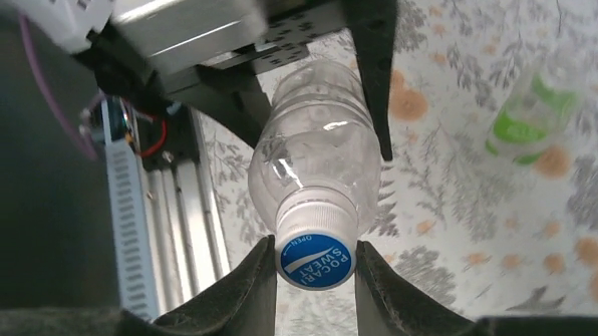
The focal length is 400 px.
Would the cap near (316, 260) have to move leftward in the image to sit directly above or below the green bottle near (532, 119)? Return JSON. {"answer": "no"}
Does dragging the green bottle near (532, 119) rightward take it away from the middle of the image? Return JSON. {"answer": "yes"}
